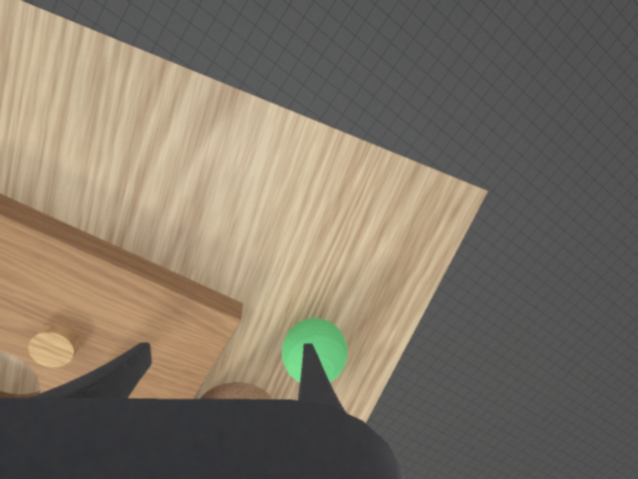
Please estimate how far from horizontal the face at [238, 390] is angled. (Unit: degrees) Approx. 83 degrees.
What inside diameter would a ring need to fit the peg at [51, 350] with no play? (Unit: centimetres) Approx. 2.2 centimetres.
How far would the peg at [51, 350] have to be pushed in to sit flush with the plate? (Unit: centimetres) Approx. 0.9 centimetres.
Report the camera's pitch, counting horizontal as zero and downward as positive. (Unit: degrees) Approx. 68 degrees.
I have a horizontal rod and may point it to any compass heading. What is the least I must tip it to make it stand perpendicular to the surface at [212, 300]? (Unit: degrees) Approx. 0 degrees.
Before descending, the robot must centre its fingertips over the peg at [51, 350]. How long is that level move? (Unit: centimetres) Approx. 10.9 centimetres.
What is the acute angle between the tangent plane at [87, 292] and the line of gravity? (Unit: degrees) Approx. 90 degrees.
